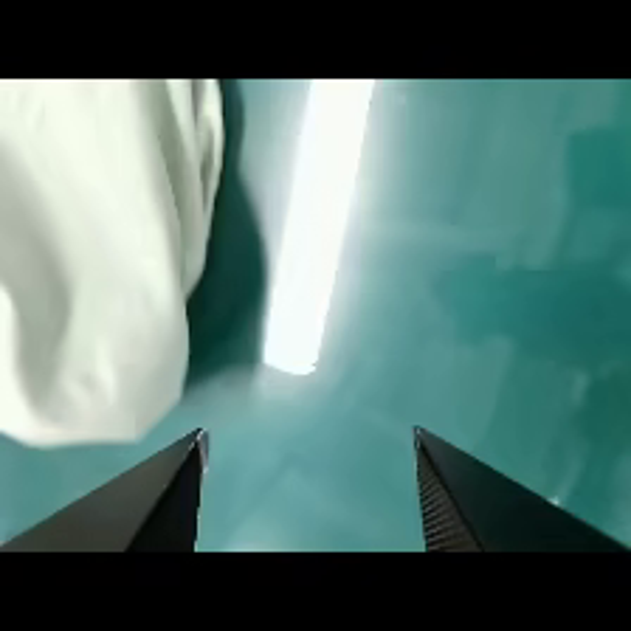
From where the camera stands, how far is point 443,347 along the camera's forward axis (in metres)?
0.248

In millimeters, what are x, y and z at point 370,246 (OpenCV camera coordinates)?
(37, -40, 249)

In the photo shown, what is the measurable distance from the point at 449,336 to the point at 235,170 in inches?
4.29

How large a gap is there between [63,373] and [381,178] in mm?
152

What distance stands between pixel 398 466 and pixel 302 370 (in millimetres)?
57

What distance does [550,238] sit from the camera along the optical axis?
0.221 meters

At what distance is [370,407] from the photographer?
26.8 centimetres

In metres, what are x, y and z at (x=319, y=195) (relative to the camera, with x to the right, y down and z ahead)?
(0.018, -0.060, 0.252)

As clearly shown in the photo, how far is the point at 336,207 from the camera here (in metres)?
0.250

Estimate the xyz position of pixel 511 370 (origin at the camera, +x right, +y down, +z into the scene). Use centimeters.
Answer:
(8.8, 0.7, 23.9)

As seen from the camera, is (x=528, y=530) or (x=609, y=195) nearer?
(x=528, y=530)

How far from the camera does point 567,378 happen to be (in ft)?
0.760

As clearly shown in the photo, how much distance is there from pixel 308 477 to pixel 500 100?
0.169 meters

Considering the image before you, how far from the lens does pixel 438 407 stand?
25.5cm

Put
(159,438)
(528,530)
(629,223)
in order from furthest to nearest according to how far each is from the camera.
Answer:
1. (159,438)
2. (629,223)
3. (528,530)

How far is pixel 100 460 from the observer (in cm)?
34.8

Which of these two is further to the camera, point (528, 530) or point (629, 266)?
point (629, 266)

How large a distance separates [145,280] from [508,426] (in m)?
0.153

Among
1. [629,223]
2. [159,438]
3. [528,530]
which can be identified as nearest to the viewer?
[528,530]

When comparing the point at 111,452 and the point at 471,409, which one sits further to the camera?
the point at 111,452

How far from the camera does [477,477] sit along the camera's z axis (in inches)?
5.17

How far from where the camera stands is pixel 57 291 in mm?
272

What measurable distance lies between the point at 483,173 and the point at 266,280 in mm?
95
